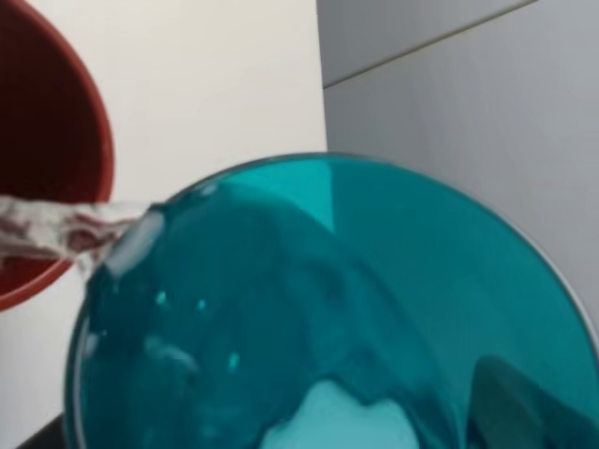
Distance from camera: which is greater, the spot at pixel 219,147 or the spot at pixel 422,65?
spot at pixel 422,65
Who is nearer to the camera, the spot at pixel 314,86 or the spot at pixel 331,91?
spot at pixel 314,86
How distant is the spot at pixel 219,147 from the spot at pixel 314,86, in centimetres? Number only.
9.9
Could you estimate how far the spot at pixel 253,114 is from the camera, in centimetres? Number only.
33.4
